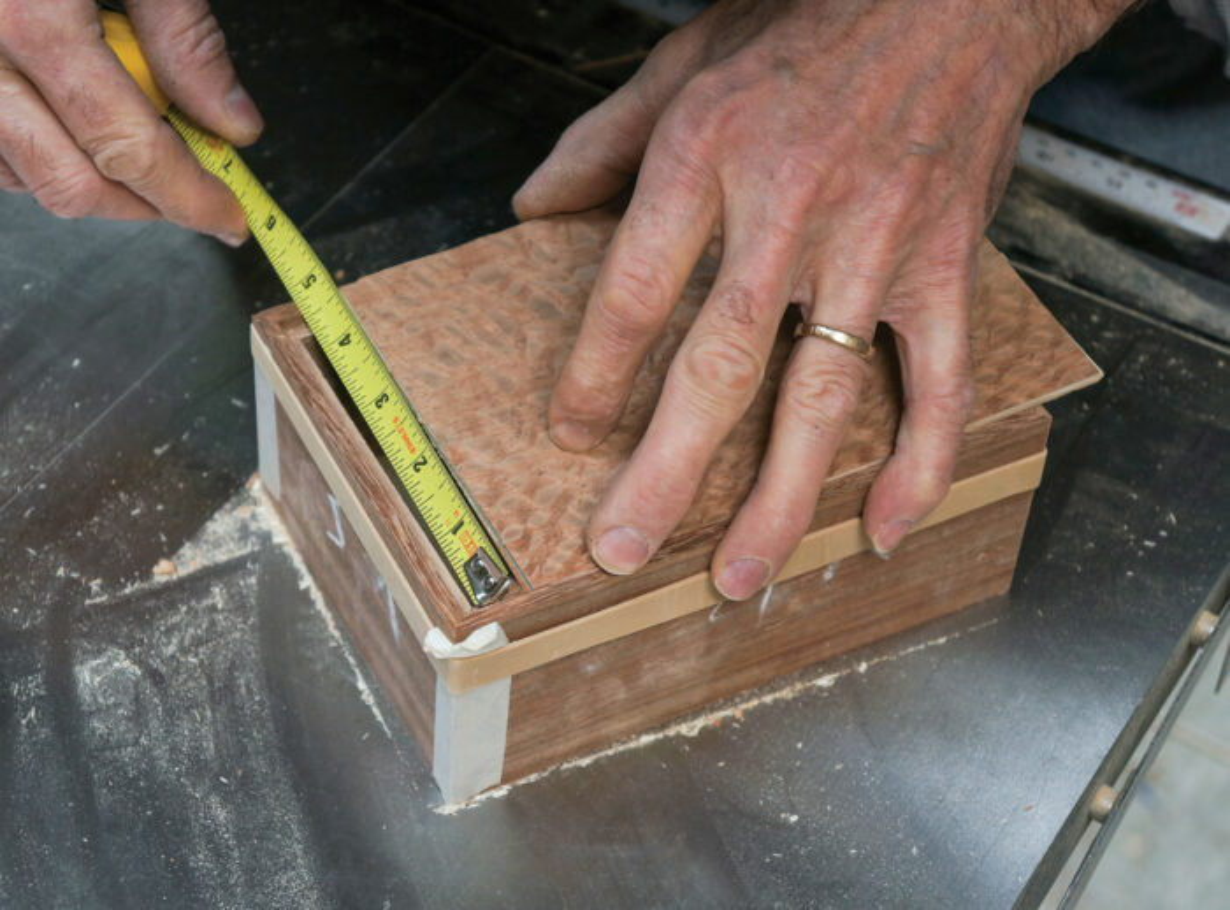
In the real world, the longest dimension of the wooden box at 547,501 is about 22.3 centimetres.
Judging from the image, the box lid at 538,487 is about 23.0 centimetres long.
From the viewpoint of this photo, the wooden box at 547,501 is 64.5 centimetres away.
